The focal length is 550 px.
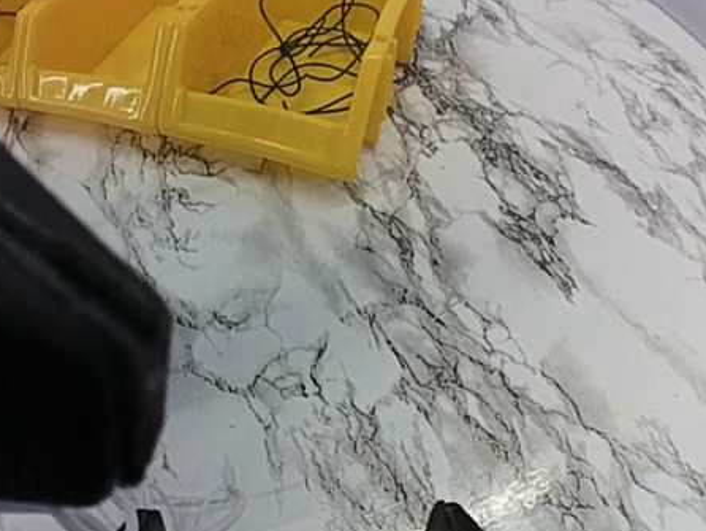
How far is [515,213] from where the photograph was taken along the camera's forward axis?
0.309 m

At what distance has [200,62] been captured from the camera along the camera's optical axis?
307 millimetres

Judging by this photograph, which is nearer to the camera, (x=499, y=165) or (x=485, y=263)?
(x=485, y=263)

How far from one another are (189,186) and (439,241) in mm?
149

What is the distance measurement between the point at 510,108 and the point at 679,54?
8.65 inches

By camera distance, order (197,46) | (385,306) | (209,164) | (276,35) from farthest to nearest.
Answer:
(276,35) → (209,164) → (197,46) → (385,306)

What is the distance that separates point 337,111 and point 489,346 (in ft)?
0.579

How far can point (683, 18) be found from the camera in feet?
1.531

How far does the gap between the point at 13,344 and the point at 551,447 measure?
251mm

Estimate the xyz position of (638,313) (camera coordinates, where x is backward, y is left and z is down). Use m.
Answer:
(-0.277, -0.160, 0.026)

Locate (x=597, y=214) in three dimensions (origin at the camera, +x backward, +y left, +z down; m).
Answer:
(-0.312, -0.150, -0.030)

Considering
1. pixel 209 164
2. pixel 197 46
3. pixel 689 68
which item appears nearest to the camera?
pixel 197 46

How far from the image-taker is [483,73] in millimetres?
379

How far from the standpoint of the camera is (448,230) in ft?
0.987

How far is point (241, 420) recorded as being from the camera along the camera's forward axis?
23.9 centimetres

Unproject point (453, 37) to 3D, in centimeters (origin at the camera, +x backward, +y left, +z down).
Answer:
(-40.3, -8.3, -17.9)

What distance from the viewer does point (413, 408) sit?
0.808 feet

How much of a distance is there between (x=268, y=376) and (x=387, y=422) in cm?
5.9

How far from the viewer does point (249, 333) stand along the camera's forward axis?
263mm

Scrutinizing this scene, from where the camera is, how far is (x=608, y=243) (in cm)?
30.1

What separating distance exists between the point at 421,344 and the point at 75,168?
0.798ft

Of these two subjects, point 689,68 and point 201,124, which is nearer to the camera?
point 201,124

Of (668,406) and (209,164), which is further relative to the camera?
(209,164)
